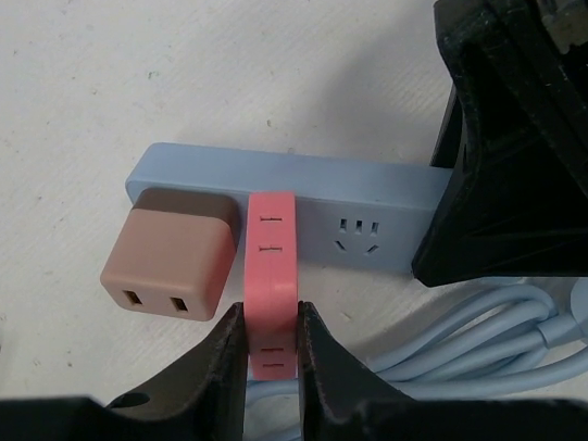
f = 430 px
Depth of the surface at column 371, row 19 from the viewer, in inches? 8.8 inches
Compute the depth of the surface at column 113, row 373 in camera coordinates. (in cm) 21.5 centimeters
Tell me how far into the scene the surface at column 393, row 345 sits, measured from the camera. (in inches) 8.0 inches
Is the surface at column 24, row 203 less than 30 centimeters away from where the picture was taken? yes
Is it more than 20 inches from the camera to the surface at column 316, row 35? no
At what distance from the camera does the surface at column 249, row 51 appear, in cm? 22.7 centimeters
